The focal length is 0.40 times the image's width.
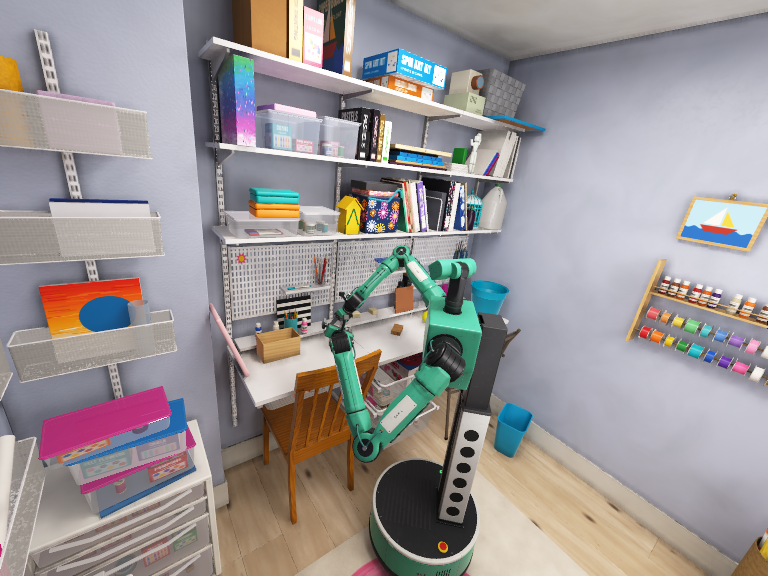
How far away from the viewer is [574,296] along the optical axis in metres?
2.217

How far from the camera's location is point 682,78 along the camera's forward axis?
166.4cm

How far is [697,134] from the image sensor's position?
5.402ft

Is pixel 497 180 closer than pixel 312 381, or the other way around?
pixel 312 381

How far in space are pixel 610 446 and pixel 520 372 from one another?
716 millimetres

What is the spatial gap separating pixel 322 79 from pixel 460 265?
1022mm

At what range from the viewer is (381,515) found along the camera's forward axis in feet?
5.436

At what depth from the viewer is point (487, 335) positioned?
1308mm

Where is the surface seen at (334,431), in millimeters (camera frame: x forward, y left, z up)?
(1877, 286, -828)

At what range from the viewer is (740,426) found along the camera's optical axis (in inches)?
65.20

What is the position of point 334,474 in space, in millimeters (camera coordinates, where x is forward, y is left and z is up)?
(2149, 327, -1231)

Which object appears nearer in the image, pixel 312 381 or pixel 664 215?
pixel 312 381

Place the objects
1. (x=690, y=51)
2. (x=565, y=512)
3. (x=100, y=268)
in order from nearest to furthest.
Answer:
(x=100, y=268) < (x=690, y=51) < (x=565, y=512)

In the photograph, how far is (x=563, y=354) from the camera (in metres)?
2.326

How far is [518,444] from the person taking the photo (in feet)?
7.780

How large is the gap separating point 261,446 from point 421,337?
1.312 m

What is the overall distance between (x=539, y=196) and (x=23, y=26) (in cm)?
254.4

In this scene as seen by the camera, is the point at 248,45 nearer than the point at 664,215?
Yes

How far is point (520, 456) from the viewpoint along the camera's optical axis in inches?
96.87

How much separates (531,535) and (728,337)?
1513mm

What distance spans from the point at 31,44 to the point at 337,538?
2.362 metres

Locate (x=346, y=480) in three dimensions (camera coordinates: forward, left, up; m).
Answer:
(2.118, 0.244, -1.253)

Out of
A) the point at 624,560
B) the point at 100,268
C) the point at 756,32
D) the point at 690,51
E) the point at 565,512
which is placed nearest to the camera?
the point at 100,268
